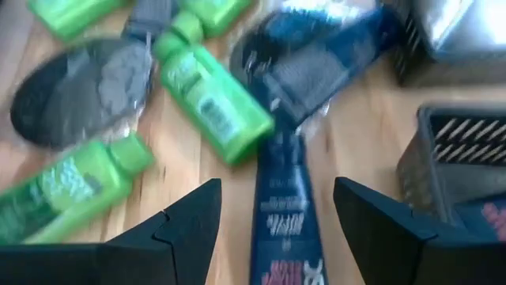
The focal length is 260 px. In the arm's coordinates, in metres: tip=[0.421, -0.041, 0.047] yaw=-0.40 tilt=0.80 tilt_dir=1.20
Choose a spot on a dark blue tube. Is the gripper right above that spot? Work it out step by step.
Dark blue tube: at (281, 222)
Going straight down, the gripper lands at: (279, 201)
Offset right in the picture ≈ 0.001 m
Offset up in the picture ≈ -0.010 m
Picture right, in the arm's axes = (cos(yaw), sin(yaw)) = (cos(-0.40), sin(-0.40)) = (0.921, -0.389)
Picture up, in the arm's axes = (-sin(yaw), cos(yaw)) = (0.389, 0.921)
Move = offset right · picture right + offset up · picture up = 0.001 · (0.921, -0.389) + (-0.010) · (0.389, 0.921) = (-0.003, -0.010) m
Target = tip + move = (0.421, -0.041) + (-0.003, -0.010) = (0.418, -0.051) m
Distance to move = √((-0.003)² + (-0.010)²) = 0.010 m
Lined up (within 0.02 m)? 0.010 < 0.02, so yes
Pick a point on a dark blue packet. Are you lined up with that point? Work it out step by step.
Dark blue packet: at (317, 55)
Going straight down, the gripper lands at: (279, 201)
Offset right in the picture ≈ 0.027 m
Offset up in the picture ≈ 0.091 m
Picture right, in the arm's axes = (cos(yaw), sin(yaw)) = (cos(-0.40), sin(-0.40)) = (0.921, -0.389)
Picture up, in the arm's axes = (-sin(yaw), cos(yaw)) = (0.389, 0.921)
Move = offset right · picture right + offset up · picture up = 0.027 · (0.921, -0.389) + 0.091 · (0.389, 0.921) = (0.060, 0.073) m
Target = tip + move = (0.421, -0.041) + (0.060, 0.073) = (0.481, 0.032) m
Distance to move = √(0.060² + 0.073²) = 0.094 m
Lined up (within 0.02 m)? 0.094 ≥ 0.02, so no
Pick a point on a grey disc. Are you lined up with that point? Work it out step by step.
Grey disc: at (79, 90)
Going straight down, the gripper lands at: (279, 201)
Offset right in the picture ≈ -0.134 m
Offset up in the picture ≈ 0.076 m
Picture right, in the arm's axes = (cos(yaw), sin(yaw)) = (cos(-0.40), sin(-0.40)) = (0.921, -0.389)
Picture up, in the arm's axes = (-sin(yaw), cos(yaw)) = (0.389, 0.921)
Move = offset right · picture right + offset up · picture up = -0.134 · (0.921, -0.389) + 0.076 · (0.389, 0.921) = (-0.094, 0.122) m
Target = tip + move = (0.421, -0.041) + (-0.094, 0.122) = (0.327, 0.081) m
Distance to move = √((-0.094)² + 0.122²) = 0.154 m
Lined up (within 0.02 m)? 0.154 ≥ 0.02, so no
